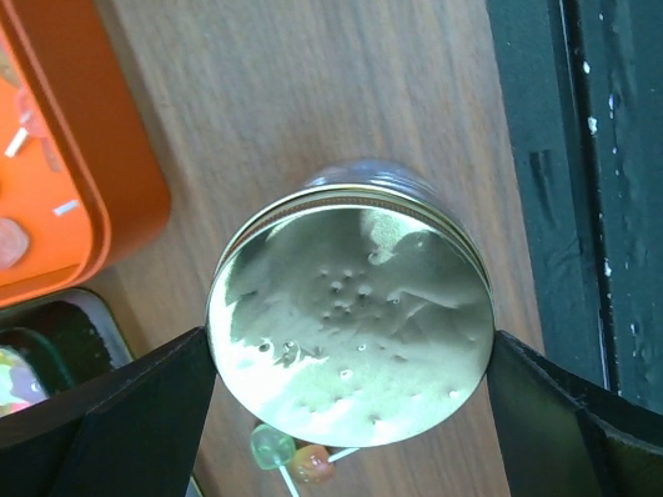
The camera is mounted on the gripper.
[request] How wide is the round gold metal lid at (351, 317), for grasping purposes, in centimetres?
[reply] 7.5 cm
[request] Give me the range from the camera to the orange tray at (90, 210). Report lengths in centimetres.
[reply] 15.9 cm
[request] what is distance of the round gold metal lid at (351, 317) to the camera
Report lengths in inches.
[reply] 5.0 in
